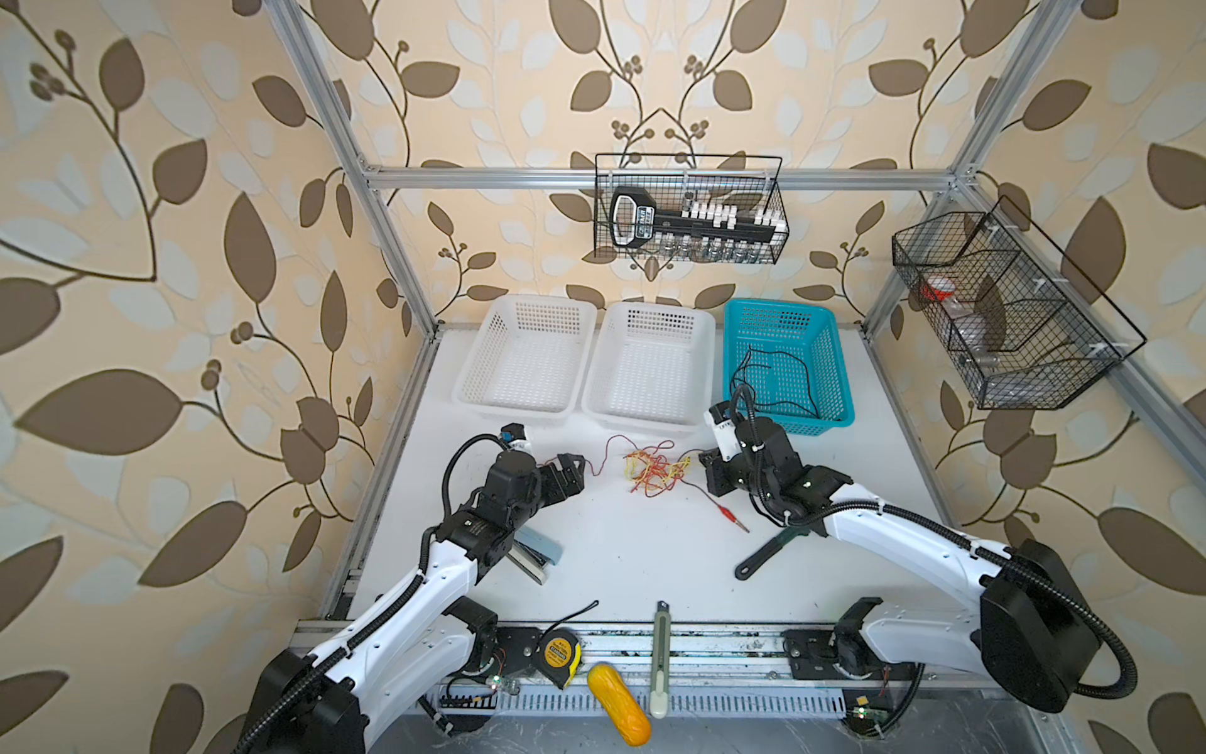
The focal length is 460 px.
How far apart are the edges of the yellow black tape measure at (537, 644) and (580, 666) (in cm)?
7.5
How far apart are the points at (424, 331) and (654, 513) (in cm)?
78.9
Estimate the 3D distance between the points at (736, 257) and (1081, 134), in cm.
52.9
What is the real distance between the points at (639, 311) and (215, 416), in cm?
81.2
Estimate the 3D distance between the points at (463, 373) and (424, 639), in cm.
54.6
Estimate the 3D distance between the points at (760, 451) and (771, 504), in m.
0.074
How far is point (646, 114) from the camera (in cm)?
85.4
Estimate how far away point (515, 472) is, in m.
0.625
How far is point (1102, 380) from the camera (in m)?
0.624
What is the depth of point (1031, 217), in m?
0.772
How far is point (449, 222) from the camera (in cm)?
103.1
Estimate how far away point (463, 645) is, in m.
0.621
